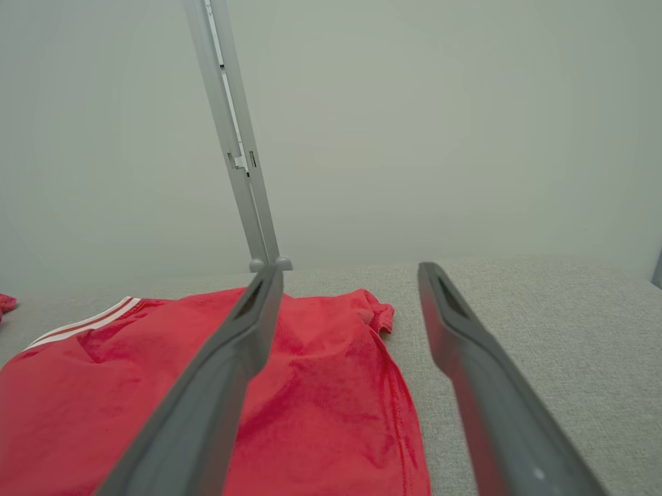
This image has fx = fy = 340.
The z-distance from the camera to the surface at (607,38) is 610mm.
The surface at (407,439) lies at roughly 229mm from the camera.
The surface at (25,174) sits 820mm from the camera.
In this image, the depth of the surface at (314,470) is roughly 214mm.
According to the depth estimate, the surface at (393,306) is 381mm from the camera.
